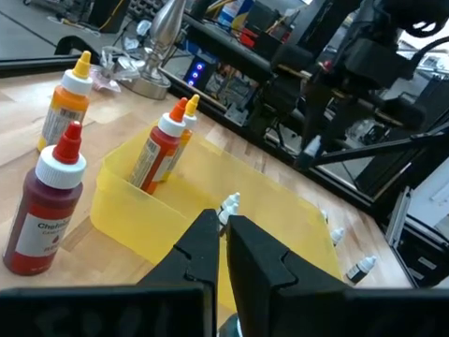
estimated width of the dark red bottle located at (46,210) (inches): 1.3
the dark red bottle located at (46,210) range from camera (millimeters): 193
